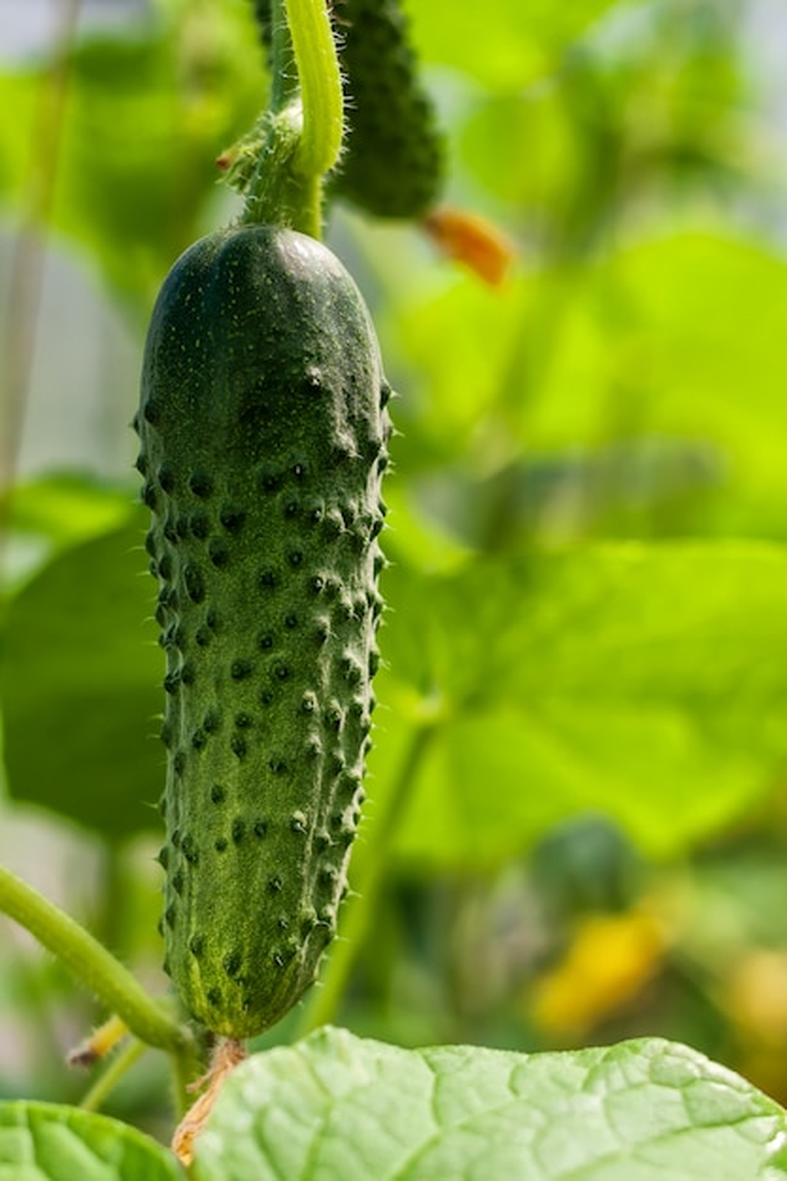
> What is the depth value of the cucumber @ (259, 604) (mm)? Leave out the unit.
339
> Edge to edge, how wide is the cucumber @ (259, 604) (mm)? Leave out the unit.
30
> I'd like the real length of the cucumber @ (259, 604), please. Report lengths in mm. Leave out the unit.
110
